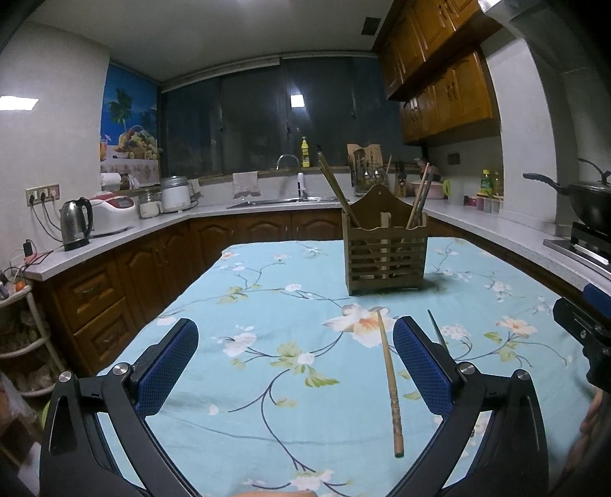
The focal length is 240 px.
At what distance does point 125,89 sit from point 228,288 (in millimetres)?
2211

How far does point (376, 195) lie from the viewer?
40.8cm

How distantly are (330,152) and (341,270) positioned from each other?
1699mm

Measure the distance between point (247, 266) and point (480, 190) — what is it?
1501 mm

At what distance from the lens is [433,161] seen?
176.2 centimetres

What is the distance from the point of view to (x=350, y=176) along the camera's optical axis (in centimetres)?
181.6

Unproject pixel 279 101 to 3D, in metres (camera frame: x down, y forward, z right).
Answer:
(-1.394, 1.875, -0.137)

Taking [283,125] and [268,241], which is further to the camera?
[283,125]

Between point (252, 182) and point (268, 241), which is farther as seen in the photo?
point (252, 182)

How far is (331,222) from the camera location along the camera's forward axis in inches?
55.87

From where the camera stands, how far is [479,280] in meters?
0.37

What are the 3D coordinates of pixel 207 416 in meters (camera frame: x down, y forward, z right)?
(0.153, 0.169, -0.080)

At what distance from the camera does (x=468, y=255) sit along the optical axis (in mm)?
512

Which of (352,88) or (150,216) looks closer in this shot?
(150,216)

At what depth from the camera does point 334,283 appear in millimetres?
441

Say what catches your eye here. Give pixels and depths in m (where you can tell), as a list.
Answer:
- kettle (76, 224)
- wooden chopstick (390, 379): 0.203 m
- floral tablecloth (267, 306): 0.375 m
- sink (283, 201)
- wooden slatted utensil holder (386, 252): 0.369 m

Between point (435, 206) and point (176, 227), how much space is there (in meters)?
1.54

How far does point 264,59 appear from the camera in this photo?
1.70m
